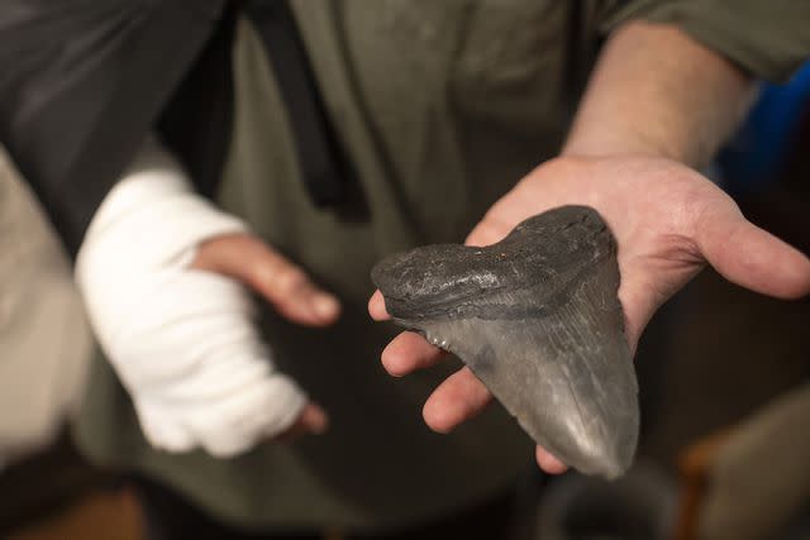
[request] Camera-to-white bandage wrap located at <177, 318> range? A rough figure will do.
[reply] The white bandage wrap located at <177, 318> appears at a camera distance of 0.49 m.
